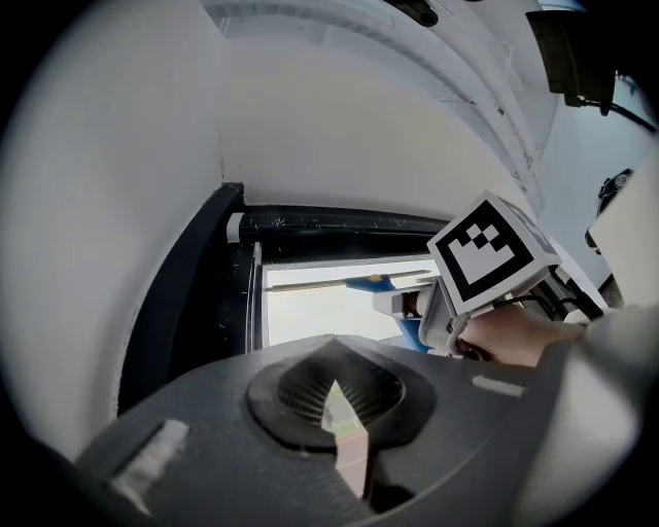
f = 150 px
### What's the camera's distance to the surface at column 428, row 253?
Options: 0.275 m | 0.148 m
0.275 m

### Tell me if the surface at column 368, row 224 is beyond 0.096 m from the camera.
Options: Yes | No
Yes

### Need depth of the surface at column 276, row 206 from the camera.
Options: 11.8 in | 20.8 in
11.8 in

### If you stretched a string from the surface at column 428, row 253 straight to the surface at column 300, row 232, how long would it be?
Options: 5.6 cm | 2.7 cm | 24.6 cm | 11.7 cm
24.6 cm

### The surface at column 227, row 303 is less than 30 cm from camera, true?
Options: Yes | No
Yes

